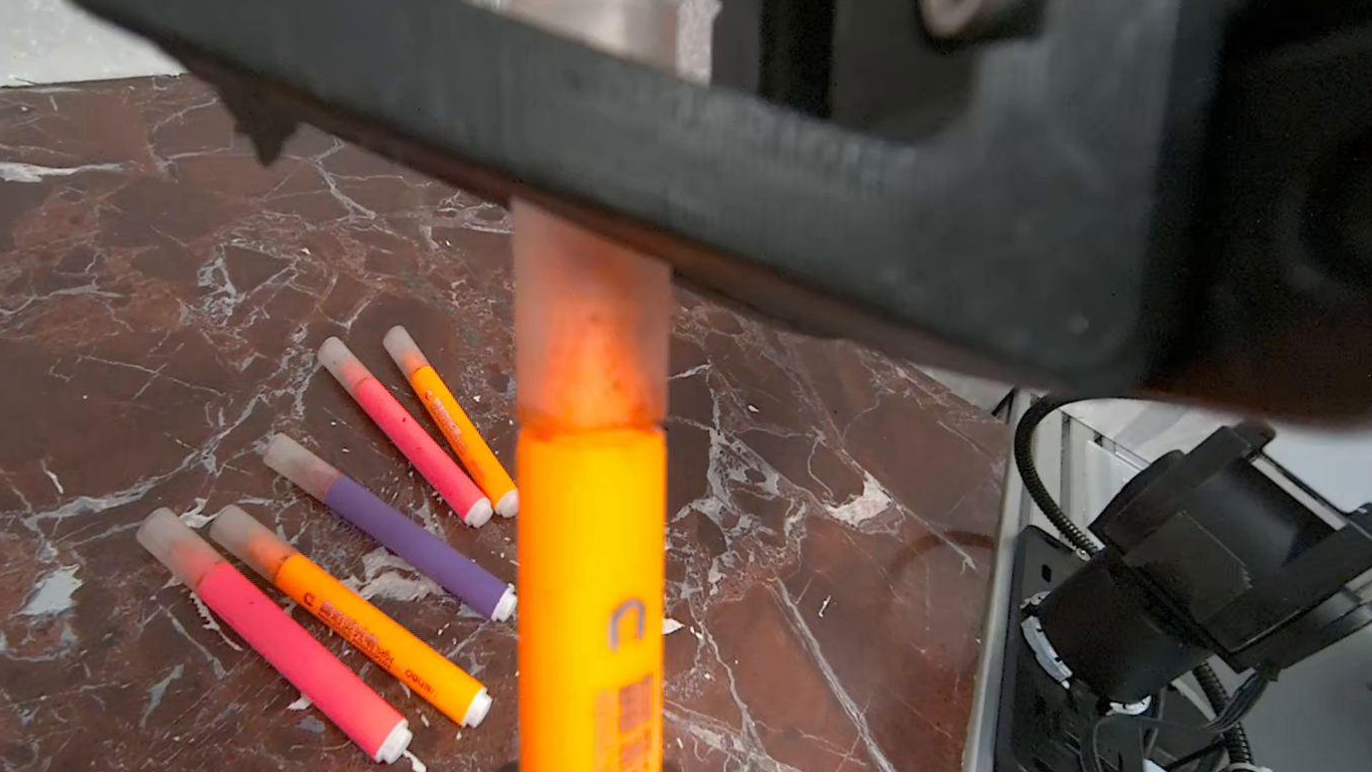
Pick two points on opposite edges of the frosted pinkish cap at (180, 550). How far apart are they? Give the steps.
Real span ≈ 3.4 cm
Edges: (147, 519), (206, 575)
Apparent span = √((206 − 147)² + (575 − 519)²) = 81 px
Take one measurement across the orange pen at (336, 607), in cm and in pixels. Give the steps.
Real span ≈ 13.5 cm
Edges: (214, 518), (485, 715)
Apparent span = √((485 − 214)² + (715 − 518)²) = 335 px
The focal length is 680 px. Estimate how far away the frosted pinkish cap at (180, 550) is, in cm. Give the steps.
Depth = focal length × real span / apparent span = 680 × 3.4 / 81 = 28.5 cm
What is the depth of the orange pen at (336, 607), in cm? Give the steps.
Depth = focal length × real span / apparent span = 680 × 13.5 / 335 = 27.4 cm
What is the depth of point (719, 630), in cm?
33.3
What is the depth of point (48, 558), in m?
0.26
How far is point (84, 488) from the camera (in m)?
0.28
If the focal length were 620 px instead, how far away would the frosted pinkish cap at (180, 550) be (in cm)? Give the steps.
Depth = focal length × real span / apparent span = 620 × 3.4 / 81 = 26.0 cm
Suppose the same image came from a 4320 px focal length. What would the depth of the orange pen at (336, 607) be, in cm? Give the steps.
Depth = focal length × real span / apparent span = 4320 × 13.5 / 335 = 174.1 cm
